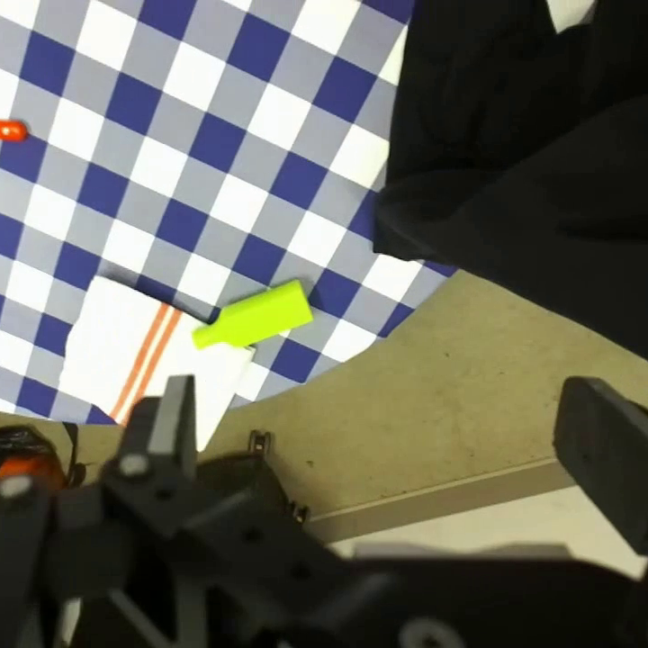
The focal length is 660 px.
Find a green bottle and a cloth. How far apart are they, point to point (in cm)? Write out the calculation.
Green bottle: pixel (263, 316), depth ≈ 63.2 cm
Cloth: pixel (130, 336), depth ≈ 66.8 cm
Gap in the image plane ≈ 13.4 cm
Depth gap = 66.8 - 63.2 = 3.6 cm
Straight-line distance = √(gap in the image plane² + depth gap²) = √(13.4² + 3.6²) = 13.9 cm
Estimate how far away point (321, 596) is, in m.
0.081
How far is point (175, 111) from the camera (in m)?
0.577
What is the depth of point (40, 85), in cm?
57.8
